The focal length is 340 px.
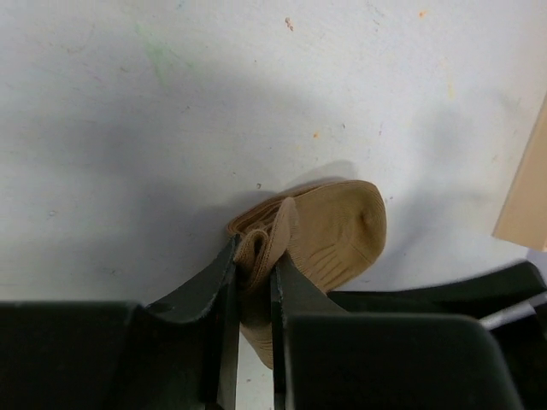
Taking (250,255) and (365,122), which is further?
(365,122)

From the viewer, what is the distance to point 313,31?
0.159 m

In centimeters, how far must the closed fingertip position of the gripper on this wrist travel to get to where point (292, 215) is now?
2.6

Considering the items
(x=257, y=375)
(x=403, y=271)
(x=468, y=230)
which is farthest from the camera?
(x=468, y=230)

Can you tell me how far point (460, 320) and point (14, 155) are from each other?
0.411ft

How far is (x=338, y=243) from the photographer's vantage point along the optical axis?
203 mm

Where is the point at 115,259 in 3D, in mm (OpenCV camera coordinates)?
(-63, 21, 134)

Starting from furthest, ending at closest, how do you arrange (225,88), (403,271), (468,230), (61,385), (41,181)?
1. (468,230)
2. (403,271)
3. (225,88)
4. (41,181)
5. (61,385)

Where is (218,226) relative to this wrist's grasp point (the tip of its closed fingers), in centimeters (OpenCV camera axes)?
(-2.0, -0.8, 1.0)

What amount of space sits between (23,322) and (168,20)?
11.7 cm

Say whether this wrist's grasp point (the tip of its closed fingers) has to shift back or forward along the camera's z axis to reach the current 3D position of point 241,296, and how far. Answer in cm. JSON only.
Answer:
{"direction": "back", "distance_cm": 3.0}

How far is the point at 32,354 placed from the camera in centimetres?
3.1

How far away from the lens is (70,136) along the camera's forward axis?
0.111 meters

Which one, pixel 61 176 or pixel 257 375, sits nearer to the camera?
pixel 61 176

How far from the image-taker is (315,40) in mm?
162

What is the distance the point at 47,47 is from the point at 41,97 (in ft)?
0.050

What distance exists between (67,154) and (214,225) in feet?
0.221

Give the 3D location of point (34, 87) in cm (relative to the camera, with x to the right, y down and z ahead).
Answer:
(-7.3, -3.7, 10.2)

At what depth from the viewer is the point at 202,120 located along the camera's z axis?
139 millimetres

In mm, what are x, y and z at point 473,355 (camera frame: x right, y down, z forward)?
(19, 14, 31)

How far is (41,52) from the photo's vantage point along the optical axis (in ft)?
0.329

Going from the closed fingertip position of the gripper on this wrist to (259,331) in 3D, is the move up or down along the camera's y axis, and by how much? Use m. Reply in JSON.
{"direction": "down", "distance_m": 0.033}

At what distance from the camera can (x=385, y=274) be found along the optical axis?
276mm

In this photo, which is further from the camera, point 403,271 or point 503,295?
point 403,271

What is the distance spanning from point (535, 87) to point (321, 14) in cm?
33.0

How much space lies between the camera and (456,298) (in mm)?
192

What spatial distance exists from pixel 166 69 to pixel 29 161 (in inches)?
2.20
